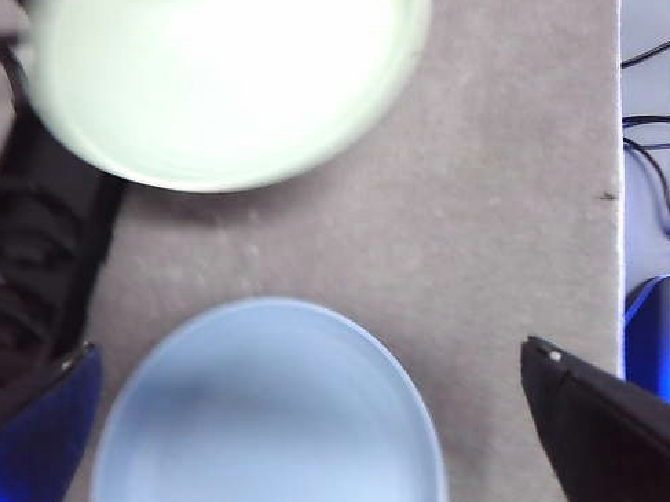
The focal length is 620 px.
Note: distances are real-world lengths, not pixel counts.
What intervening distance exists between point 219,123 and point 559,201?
20.2 centimetres

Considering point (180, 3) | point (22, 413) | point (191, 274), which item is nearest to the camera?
point (22, 413)

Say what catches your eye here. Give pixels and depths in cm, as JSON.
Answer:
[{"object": "green plate", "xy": [222, 35], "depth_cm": 37.0}, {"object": "blue plate", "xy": [267, 440], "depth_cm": 36.5}]

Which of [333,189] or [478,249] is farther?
[333,189]

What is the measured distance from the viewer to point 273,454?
361mm

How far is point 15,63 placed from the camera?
18.63 inches

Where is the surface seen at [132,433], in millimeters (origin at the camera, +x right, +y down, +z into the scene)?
(-123, 111, 380)

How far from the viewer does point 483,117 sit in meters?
0.397

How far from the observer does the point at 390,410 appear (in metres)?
0.344

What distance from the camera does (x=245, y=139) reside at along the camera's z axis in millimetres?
355

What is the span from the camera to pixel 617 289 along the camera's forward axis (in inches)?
13.48

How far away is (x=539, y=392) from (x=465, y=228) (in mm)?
259

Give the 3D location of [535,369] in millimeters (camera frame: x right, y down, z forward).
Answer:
(39, 23, 125)

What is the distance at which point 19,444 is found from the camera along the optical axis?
0.317ft

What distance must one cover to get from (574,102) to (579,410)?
12.46 inches

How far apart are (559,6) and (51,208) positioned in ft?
1.179

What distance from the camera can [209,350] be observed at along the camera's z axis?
383mm

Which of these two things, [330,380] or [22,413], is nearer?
[22,413]
